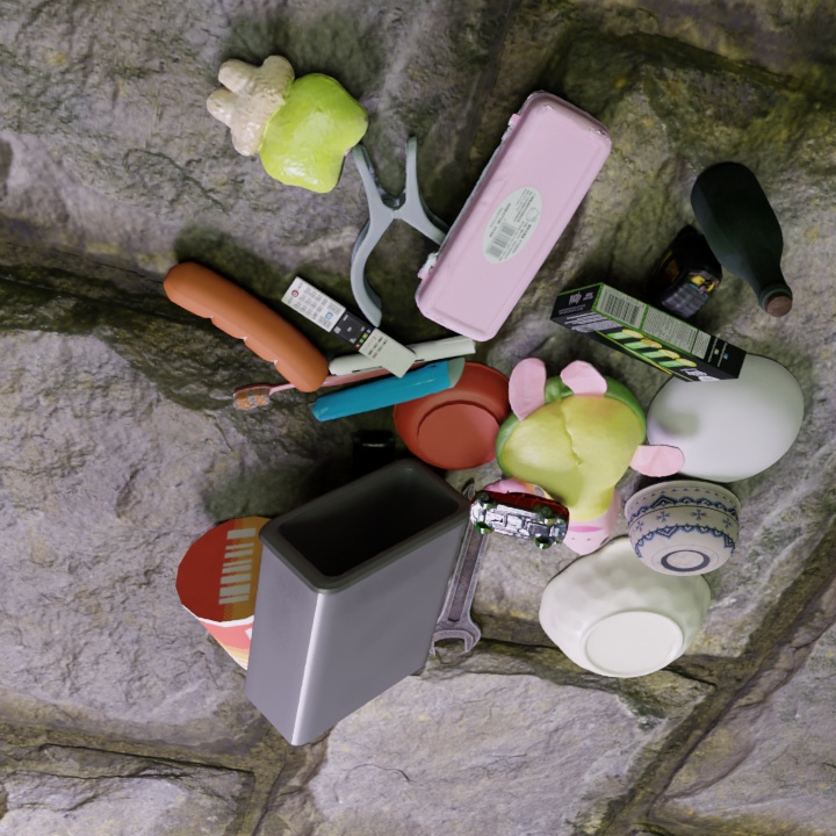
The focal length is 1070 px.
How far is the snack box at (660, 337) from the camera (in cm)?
91.0
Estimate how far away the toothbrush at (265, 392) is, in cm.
96.8
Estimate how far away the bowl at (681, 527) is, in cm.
105.3
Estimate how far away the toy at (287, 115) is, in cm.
79.6
